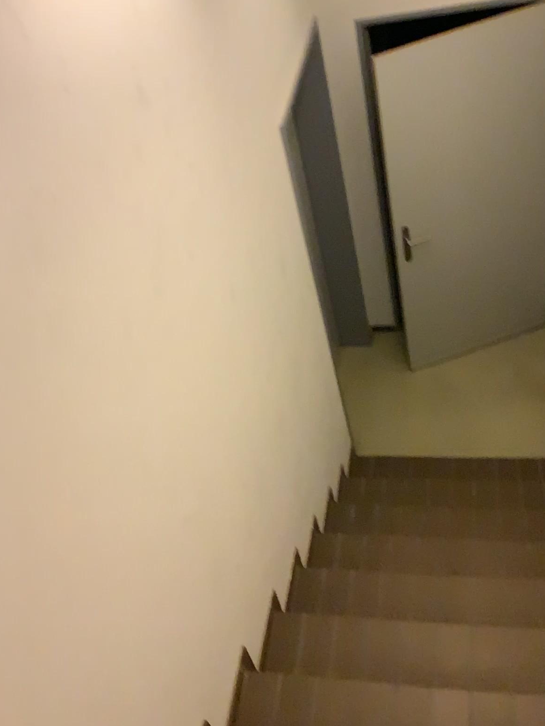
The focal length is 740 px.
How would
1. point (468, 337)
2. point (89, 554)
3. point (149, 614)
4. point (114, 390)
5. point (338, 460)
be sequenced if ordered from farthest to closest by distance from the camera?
point (468, 337) > point (338, 460) > point (149, 614) > point (114, 390) > point (89, 554)

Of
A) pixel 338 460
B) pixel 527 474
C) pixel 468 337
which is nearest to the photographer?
pixel 338 460

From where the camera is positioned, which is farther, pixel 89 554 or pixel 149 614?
pixel 149 614

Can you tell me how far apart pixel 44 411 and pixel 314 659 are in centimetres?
150

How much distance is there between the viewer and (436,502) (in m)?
3.49

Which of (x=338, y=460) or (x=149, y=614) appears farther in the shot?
(x=338, y=460)

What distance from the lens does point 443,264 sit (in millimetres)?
4064

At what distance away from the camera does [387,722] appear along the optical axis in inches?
80.2

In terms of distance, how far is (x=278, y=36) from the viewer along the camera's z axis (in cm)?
276

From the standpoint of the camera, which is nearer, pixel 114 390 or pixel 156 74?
pixel 114 390

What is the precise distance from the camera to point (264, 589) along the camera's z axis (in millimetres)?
2394

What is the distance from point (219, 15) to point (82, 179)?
99 cm

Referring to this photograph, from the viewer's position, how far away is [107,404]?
1.43m

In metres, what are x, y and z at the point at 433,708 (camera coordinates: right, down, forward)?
(0.45, 0.96, 2.08)

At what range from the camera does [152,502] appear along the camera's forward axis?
1.60 m

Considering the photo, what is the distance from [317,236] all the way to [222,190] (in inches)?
84.2

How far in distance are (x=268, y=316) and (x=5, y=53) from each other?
56.3 inches

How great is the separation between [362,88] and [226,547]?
2590mm

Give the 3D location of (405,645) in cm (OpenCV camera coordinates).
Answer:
(43, 91, 240)

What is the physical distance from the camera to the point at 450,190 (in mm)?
3758

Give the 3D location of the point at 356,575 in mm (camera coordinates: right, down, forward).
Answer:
(319, 810, 2846)

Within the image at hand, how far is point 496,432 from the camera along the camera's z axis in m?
4.19

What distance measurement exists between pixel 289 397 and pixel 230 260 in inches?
28.6
